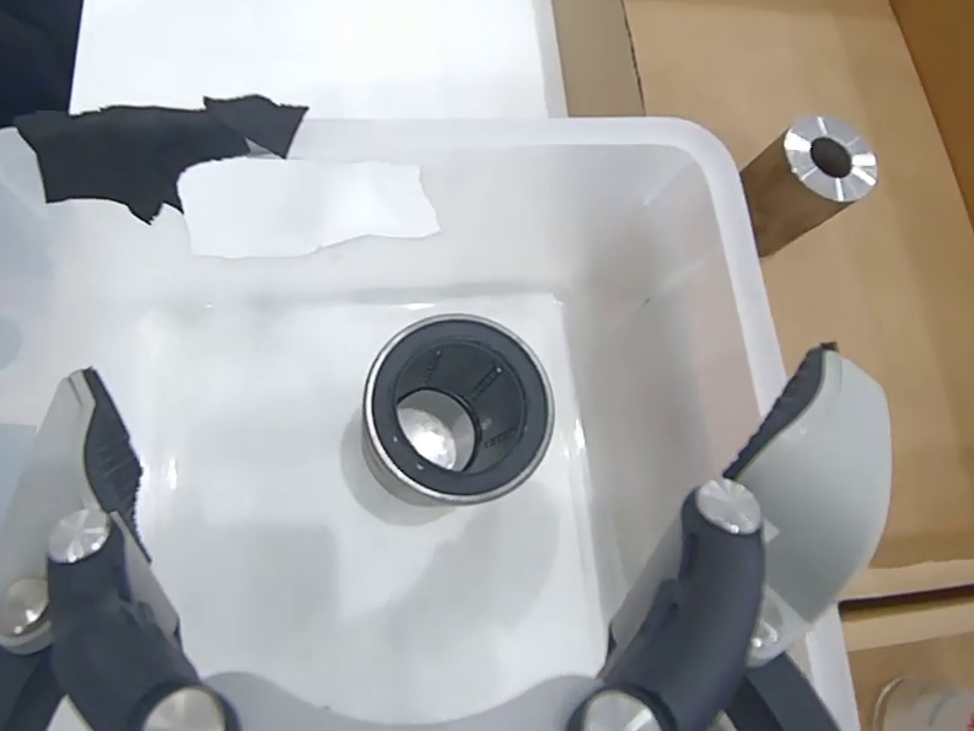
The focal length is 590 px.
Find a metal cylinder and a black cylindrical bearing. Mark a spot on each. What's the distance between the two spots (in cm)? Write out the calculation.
Metal cylinder: pixel (818, 168), depth ≈ 21.1 cm
Black cylindrical bearing: pixel (446, 417), depth ≈ 22.0 cm
Offset in the image plane ≈ 16.6 cm
Depth offset = 22.0 - 21.1 = 0.9 cm
Total distance = sqrt(offset in the image plane^2 + depth offset^2) = sqrt(16.6^2 + 0.9^2) = 16.6 cm
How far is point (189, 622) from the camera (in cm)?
19.7
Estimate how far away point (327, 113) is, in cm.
26.1
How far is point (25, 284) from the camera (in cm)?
15.6
